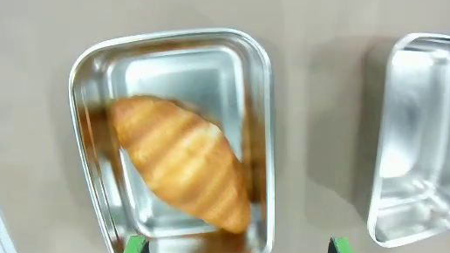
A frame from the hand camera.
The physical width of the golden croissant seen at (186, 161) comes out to 2.6 in.
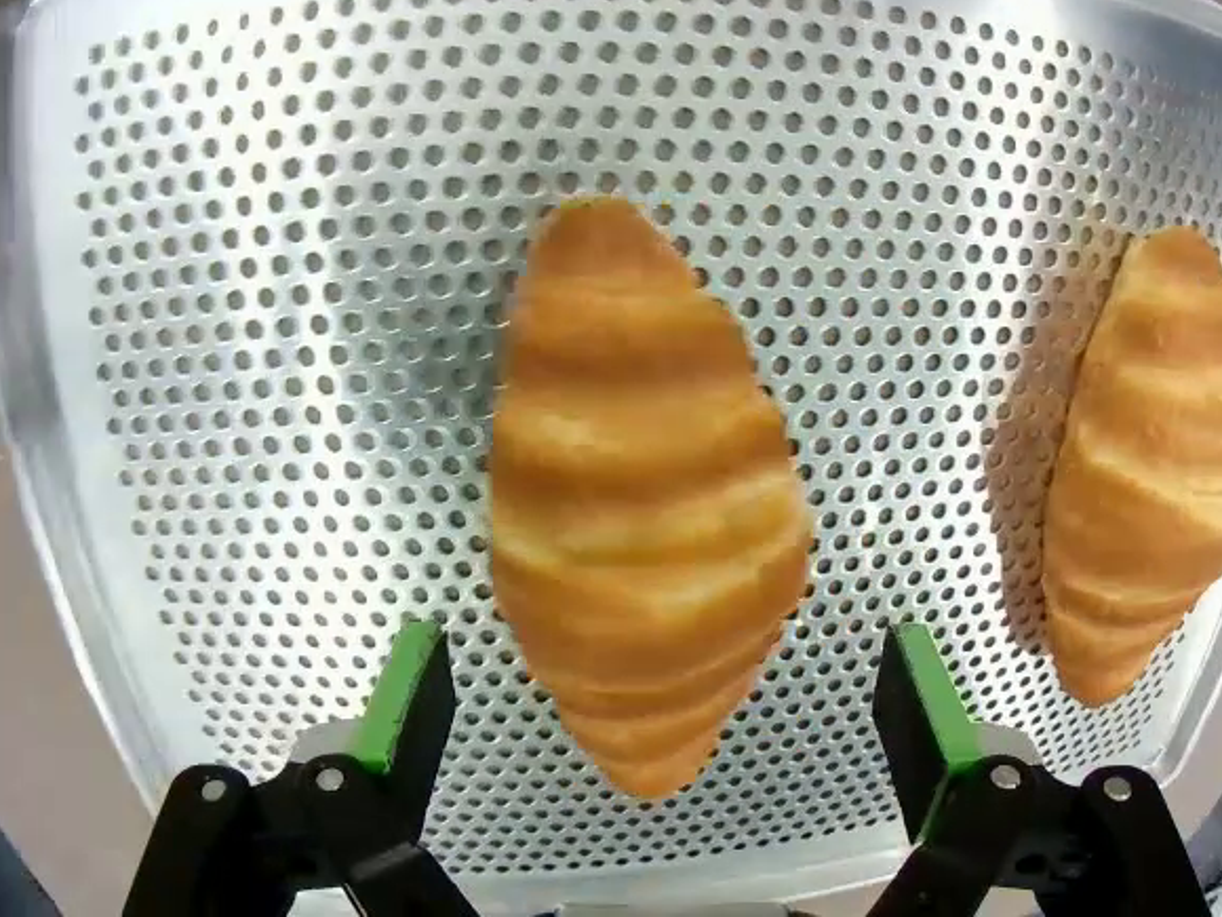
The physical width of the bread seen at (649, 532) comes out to 2.4 in.
